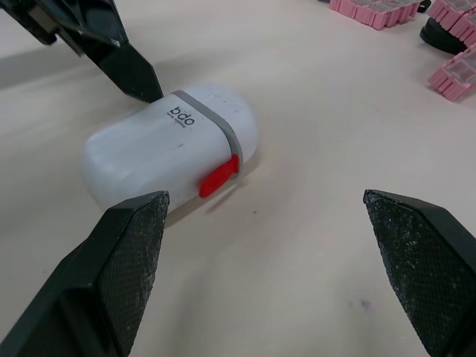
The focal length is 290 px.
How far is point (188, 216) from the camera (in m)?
0.17
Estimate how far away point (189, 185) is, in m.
0.15
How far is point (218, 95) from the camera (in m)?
0.18
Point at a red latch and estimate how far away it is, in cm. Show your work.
Location: (217, 178)
Edge pixels: (198, 194), (239, 161)
Size in the image = √((239 − 198)² + (194 − 161)²) = 53 px
Physical size ≈ 3.1 cm
Depth = focal length × physical size ÷ size in the image = 290 × 3.1 ÷ 53 = 17.0 cm
